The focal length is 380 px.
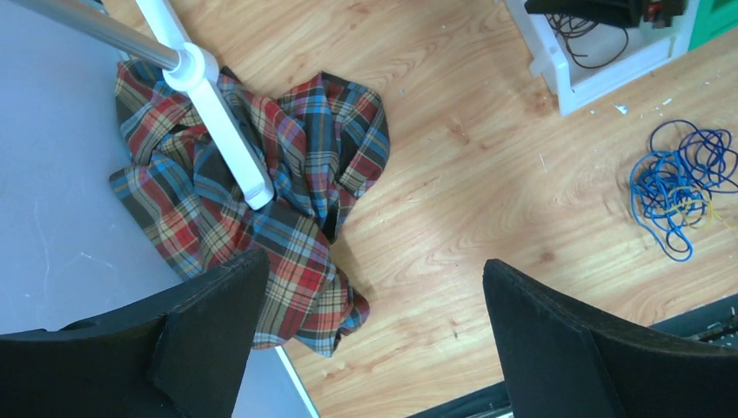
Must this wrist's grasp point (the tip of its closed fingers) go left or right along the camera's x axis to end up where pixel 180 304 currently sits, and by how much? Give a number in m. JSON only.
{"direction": "left", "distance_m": 0.045}

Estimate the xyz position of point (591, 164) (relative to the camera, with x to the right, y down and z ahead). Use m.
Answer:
(0.231, -0.052, 0.400)

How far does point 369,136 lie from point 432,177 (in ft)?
0.282

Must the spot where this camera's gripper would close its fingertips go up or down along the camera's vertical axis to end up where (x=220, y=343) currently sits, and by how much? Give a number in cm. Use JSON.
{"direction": "down", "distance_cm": 1.8}

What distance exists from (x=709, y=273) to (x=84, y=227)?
0.643m

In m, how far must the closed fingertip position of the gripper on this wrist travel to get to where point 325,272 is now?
0.243

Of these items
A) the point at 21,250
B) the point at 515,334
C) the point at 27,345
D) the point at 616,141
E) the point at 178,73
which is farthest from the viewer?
the point at 178,73

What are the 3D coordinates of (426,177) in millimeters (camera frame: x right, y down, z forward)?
(58, -41, 435)

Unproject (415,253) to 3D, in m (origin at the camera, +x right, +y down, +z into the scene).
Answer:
(0.047, 0.049, 0.447)

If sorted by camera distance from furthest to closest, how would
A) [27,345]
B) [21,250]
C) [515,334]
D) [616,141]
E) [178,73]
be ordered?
[178,73] → [616,141] → [21,250] → [515,334] → [27,345]

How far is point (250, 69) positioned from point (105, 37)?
15.7 cm

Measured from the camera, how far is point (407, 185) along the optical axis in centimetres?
44.0

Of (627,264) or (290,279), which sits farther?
(627,264)

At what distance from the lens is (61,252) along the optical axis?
34.0 cm

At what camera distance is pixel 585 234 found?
40.9cm

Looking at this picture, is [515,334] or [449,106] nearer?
[515,334]

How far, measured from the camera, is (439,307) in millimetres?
449

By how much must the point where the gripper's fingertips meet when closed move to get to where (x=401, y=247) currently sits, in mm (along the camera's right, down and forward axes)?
(32, 23, 300)

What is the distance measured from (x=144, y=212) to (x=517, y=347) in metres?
0.435

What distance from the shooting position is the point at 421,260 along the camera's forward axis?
0.447 metres

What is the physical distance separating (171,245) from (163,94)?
18.5 centimetres

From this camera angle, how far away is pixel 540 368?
9.4 centimetres

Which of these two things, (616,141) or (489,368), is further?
(489,368)

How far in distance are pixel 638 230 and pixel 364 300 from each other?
0.307m

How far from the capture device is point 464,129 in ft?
1.381

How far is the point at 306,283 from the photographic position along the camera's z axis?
1.220 feet

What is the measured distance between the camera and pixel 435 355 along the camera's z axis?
457 mm
